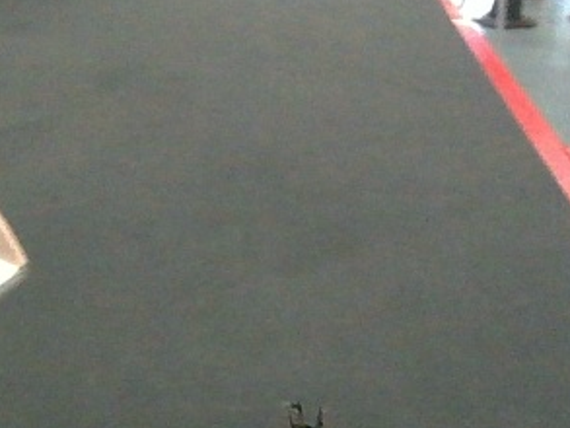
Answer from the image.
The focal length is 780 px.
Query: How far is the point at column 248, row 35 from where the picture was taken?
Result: around 1053 mm
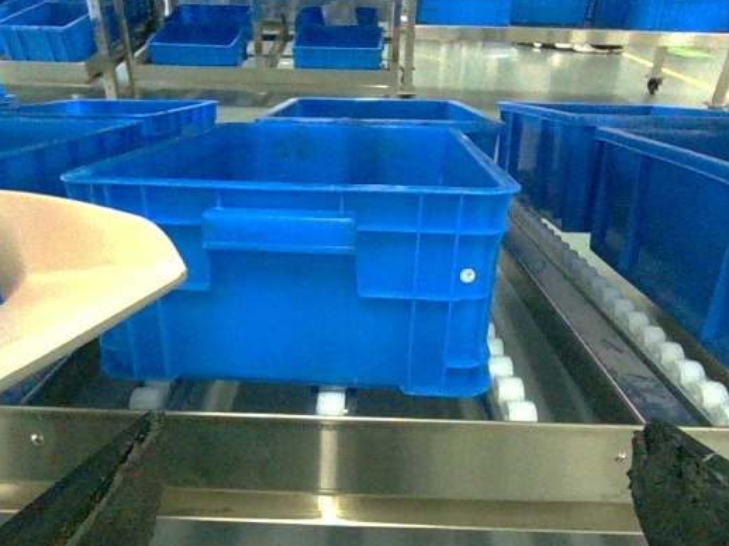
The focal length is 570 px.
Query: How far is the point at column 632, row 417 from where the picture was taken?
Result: around 401 mm
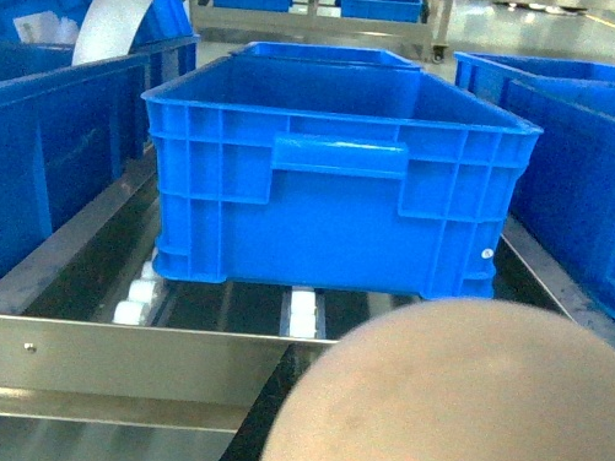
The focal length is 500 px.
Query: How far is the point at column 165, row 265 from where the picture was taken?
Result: around 431 mm
